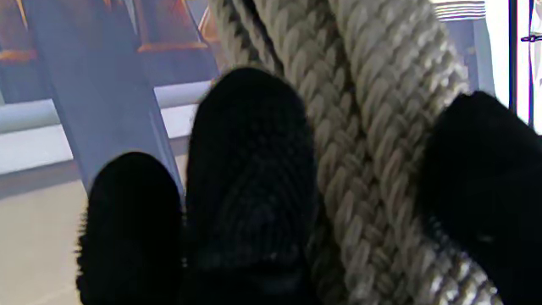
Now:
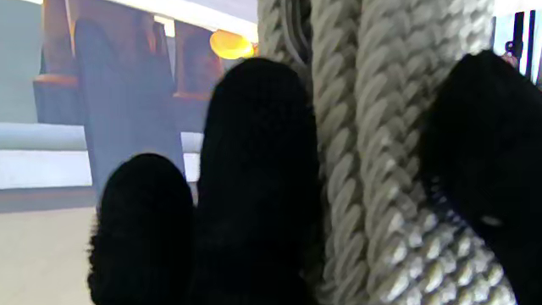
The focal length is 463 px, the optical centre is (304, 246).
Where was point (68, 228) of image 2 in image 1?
[59, 204]
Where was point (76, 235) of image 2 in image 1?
[69, 210]
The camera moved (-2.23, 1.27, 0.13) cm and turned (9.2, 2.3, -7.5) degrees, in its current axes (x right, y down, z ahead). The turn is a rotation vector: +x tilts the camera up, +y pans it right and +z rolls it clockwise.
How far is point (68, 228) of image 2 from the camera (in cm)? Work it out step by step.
Same point in image 1: (59, 204)
Lens distortion: small
With the camera's turn undone = (59, 204) rotated by (-9.2, -2.3, 7.5) degrees = (39, 245)
Parallax in x = 39 - 68 = -29 px
Pixels from centre = 39 - 304 = -265 px
Depth = (focal length * move right - pixels from centre * move ahead) / parallax = (463 * (-2.23) - (-265) * 0.13) / (-29) = (-1032.49 - (-34.45)) / (-29) = -998.04 / (-29) = 34.4 cm
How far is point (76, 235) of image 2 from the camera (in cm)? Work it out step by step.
Same point in image 1: (69, 210)
Lens distortion: small
With the camera's turn undone = (69, 210) rotated by (-9.2, -2.3, 7.5) degrees = (48, 252)
Parallax in x = 48 - 76 = -28 px
Pixels from centre = 48 - 304 = -256 px
Depth = (focal length * move right - pixels from centre * move ahead) / parallax = (463 * (-2.23) - (-256) * 0.13) / (-28) = (-1032.49 - (-33.28)) / (-28) = -999.21 / (-28) = 35.7 cm
